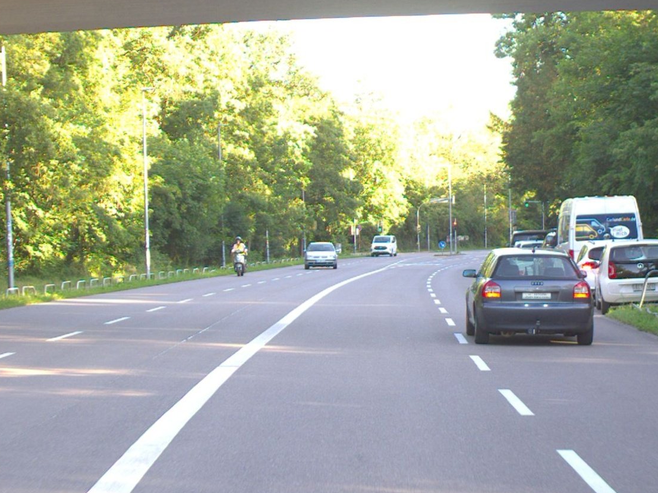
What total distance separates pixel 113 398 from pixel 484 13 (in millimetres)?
16831

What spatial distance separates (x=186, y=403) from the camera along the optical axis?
18385mm

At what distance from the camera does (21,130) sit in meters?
54.5

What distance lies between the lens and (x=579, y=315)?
28.0m

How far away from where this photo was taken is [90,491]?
12151 millimetres

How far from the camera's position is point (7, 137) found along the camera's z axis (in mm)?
54716

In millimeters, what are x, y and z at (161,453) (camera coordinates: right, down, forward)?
(-1171, 1437, 14239)

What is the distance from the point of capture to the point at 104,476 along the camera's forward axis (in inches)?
509

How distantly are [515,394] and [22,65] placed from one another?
3756cm

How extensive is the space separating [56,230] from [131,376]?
56647mm

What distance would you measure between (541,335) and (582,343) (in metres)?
1.38

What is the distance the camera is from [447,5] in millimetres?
32847

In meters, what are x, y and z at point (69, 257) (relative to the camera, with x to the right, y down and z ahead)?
(-9.90, 0.42, 77.96)

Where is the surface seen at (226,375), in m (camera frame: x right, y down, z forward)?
(-1.10, 1.39, 21.98)

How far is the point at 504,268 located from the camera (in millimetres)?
28088

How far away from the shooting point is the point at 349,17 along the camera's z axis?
34.0 m
